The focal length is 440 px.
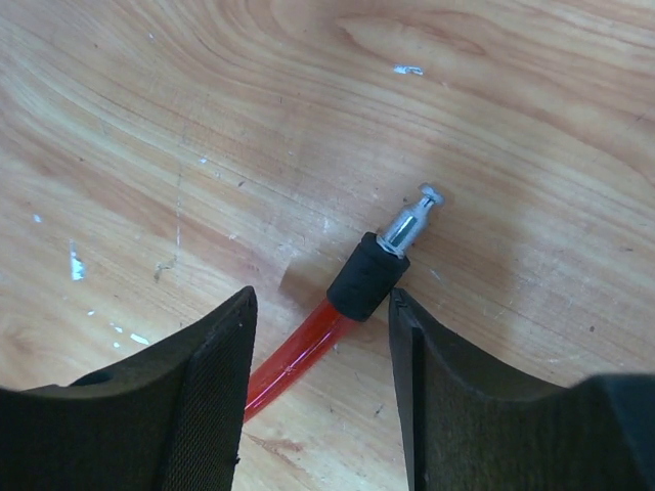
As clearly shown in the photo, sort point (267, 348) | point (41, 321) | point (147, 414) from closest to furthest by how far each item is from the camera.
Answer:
point (147, 414) → point (267, 348) → point (41, 321)

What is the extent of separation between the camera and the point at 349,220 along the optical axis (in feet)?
0.499

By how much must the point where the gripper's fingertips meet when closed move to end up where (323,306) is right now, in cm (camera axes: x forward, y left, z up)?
(0.7, 0.0, -0.3)

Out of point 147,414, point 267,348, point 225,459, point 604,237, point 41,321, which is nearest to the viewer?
point 147,414

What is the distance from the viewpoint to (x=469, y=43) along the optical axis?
0.130 m

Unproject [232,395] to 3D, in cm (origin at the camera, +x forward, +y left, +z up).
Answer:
(11.3, 2.4, -3.8)

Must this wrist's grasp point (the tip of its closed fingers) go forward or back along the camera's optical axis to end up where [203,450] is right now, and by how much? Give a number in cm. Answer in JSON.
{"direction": "back", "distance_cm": 5.9}

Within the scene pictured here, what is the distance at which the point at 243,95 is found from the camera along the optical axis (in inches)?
6.15

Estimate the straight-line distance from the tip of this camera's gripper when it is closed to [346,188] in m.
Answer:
0.039

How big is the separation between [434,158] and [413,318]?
0.180ft

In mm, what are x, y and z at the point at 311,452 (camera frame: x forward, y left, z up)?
(174, 6, -82)

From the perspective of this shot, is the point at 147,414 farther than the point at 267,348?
No

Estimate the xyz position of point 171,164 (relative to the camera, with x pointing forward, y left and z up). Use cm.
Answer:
(17.0, 6.0, 3.1)

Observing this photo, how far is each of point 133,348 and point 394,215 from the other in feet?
0.421

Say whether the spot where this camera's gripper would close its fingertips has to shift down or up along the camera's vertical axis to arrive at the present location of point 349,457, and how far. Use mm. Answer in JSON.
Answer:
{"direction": "down", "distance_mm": 63}

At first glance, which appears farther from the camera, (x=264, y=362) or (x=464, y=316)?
(x=264, y=362)

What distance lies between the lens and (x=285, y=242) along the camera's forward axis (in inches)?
6.36

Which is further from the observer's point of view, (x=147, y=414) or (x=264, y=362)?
(x=264, y=362)

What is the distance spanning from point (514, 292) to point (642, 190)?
0.153 ft

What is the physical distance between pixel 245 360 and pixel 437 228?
73 mm

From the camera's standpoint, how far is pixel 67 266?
19.7 cm

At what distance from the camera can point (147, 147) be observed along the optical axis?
0.172 metres

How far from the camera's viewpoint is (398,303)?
5.09 inches

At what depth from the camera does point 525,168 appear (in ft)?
0.432

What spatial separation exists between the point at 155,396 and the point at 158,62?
13.8 cm

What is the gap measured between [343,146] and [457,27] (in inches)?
1.98

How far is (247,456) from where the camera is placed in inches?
7.27
